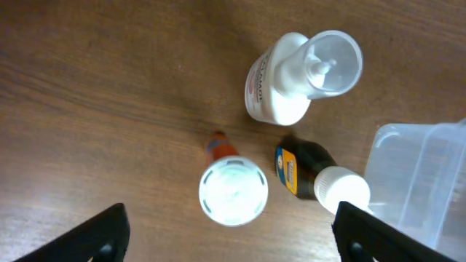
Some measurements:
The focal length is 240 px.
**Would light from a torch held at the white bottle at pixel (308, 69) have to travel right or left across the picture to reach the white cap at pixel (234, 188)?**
left

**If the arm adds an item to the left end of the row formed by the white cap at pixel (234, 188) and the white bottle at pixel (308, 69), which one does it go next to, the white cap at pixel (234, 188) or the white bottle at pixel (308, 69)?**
the white cap

